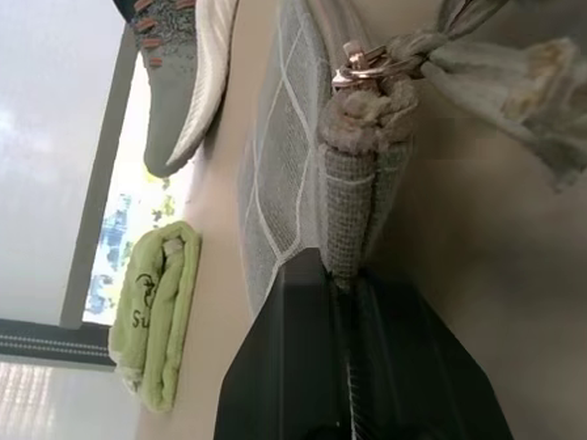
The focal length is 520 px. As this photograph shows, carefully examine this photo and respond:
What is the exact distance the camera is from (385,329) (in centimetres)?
6.9

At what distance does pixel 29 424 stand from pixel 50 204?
1.025ft

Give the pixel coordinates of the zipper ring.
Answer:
[359, 64]

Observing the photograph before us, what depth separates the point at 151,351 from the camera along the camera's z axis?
1.395 ft

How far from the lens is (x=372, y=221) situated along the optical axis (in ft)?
0.247

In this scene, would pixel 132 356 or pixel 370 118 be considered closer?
pixel 370 118

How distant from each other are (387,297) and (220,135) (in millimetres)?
412

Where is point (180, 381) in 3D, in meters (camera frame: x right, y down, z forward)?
(-0.095, 0.135, 0.427)

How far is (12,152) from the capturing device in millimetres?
752

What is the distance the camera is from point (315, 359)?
6.5 cm

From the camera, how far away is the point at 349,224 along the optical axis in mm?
75

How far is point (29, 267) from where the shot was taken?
74.6 centimetres

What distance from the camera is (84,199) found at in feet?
2.585

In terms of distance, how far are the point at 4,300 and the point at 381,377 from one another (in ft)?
2.604

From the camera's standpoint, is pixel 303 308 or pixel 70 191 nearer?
pixel 303 308

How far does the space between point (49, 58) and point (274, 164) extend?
760 millimetres

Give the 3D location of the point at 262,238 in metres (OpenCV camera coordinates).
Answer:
(-0.009, 0.006, 0.153)
